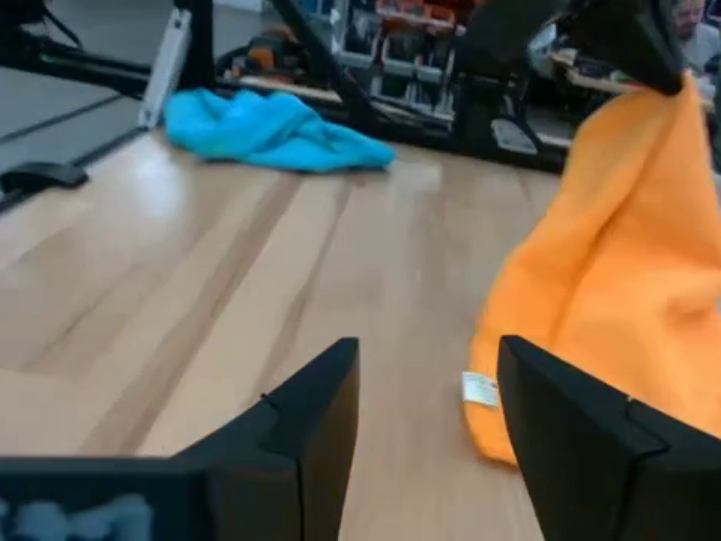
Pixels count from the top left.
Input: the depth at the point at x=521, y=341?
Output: The point at x=521, y=341 sits about 10.0 cm away.
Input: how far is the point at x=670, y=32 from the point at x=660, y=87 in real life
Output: Approximately 3.6 cm.
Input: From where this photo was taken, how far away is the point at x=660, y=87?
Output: I'd say 31.0 cm.
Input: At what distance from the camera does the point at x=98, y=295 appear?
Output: The camera is 29.9 cm from the point at x=98, y=295.
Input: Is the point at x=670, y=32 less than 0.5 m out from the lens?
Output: Yes.
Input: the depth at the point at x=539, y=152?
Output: Around 60.1 cm.
